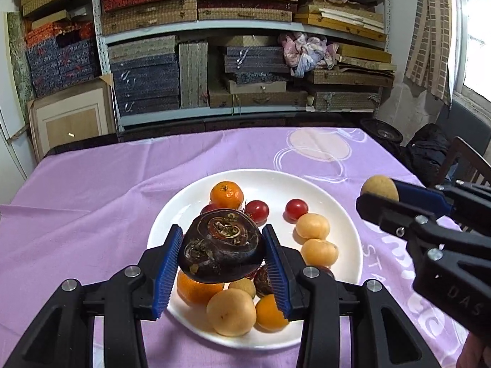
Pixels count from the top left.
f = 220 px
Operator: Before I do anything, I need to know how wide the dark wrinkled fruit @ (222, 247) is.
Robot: approximately 4.2 cm
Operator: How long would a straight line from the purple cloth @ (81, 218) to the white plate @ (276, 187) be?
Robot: approximately 30.6 cm
